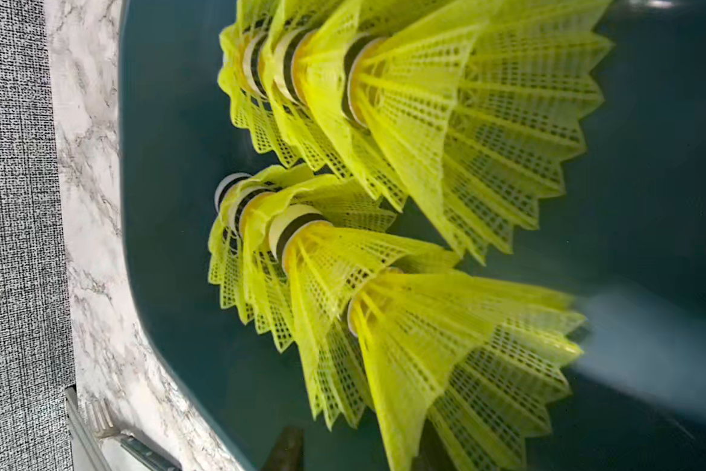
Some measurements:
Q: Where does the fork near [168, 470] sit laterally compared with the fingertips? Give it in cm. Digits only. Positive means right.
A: -16
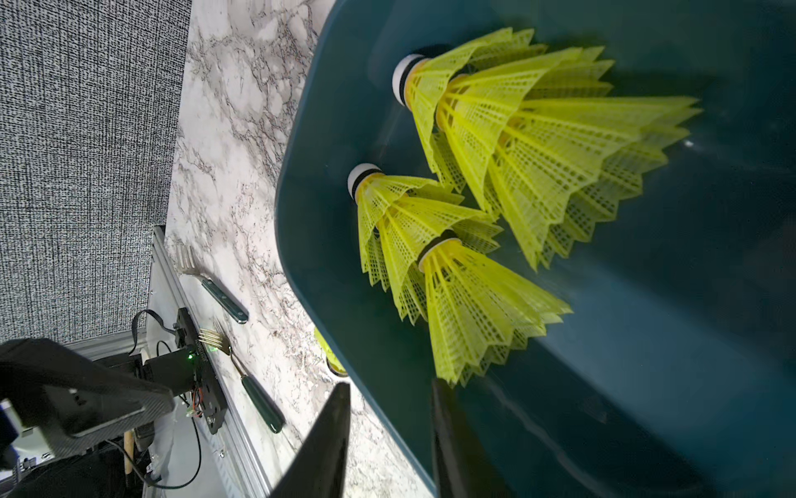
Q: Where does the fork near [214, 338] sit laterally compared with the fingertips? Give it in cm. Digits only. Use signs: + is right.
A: -25
